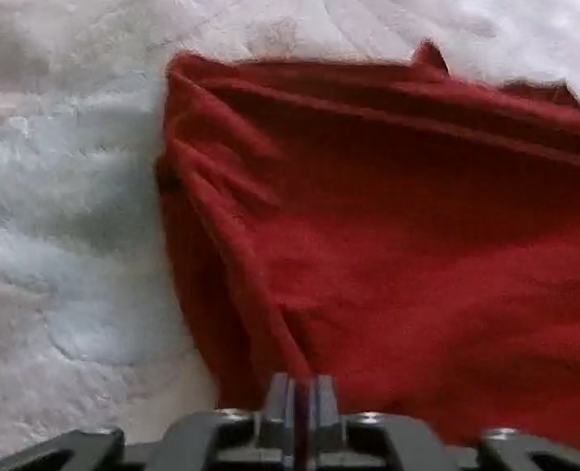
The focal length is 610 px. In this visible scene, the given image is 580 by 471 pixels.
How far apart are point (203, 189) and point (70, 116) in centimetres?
10.0

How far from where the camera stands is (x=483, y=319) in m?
0.239

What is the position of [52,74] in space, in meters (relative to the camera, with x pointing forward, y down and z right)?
(0.319, -0.091, -0.135)

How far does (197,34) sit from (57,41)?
0.089 meters

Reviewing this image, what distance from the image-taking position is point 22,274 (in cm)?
22.9

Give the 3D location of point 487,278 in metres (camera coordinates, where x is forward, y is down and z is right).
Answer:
(0.264, 0.019, 0.089)

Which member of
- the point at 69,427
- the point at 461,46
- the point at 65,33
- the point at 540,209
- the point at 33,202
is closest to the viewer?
the point at 69,427

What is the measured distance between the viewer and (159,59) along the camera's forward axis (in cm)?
34.9

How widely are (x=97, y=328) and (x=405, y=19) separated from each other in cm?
35.5

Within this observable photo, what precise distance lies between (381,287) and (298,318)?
4.9 centimetres

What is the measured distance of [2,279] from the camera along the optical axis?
22.3cm

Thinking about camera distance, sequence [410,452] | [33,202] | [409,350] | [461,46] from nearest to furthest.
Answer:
[410,452]
[409,350]
[33,202]
[461,46]

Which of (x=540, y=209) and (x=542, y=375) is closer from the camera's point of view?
(x=542, y=375)

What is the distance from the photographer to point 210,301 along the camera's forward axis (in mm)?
235

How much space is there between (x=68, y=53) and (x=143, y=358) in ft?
0.676

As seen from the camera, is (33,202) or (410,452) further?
(33,202)

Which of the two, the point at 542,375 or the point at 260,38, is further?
the point at 260,38

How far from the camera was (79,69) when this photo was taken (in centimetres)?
32.7

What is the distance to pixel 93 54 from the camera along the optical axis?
0.338m

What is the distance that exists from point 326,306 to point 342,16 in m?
0.272

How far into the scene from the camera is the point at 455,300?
25.1 centimetres

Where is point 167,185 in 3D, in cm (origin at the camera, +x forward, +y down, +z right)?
(27.7, -2.3, -5.7)

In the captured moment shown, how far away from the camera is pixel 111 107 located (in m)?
0.314
